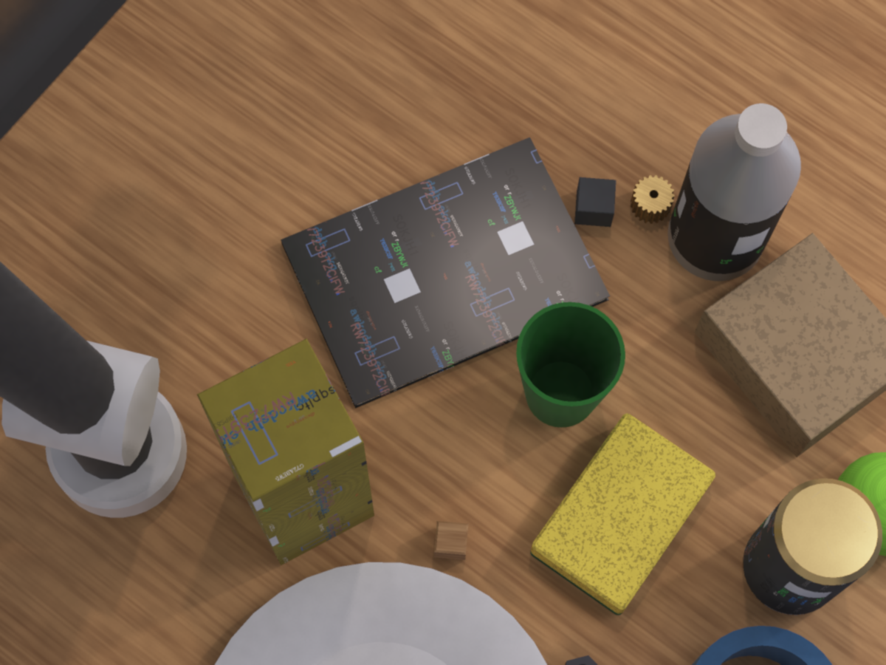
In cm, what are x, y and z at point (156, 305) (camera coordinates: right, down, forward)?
(-20.2, -1.9, 124.0)

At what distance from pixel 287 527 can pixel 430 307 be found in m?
0.213

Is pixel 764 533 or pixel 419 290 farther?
pixel 419 290

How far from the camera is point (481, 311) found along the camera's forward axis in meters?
1.230

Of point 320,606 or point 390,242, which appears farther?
point 390,242

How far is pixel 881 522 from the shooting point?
113.6 centimetres

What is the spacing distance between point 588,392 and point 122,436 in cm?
34.1

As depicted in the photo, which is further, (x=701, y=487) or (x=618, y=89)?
(x=618, y=89)

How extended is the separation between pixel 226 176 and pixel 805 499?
1.562 feet

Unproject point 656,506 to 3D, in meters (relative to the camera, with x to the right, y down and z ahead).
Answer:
(0.142, 0.115, 1.170)

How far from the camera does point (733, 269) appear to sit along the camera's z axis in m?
1.227

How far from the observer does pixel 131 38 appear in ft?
4.280

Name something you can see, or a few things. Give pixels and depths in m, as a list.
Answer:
- gear [652, 199]: 1.245 m
- box [292, 450]: 1.003 m

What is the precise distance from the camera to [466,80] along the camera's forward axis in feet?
4.250

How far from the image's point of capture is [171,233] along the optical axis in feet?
4.124

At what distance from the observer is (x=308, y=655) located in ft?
3.801

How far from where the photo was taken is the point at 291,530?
3.631 ft

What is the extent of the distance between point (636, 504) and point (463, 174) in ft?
0.887
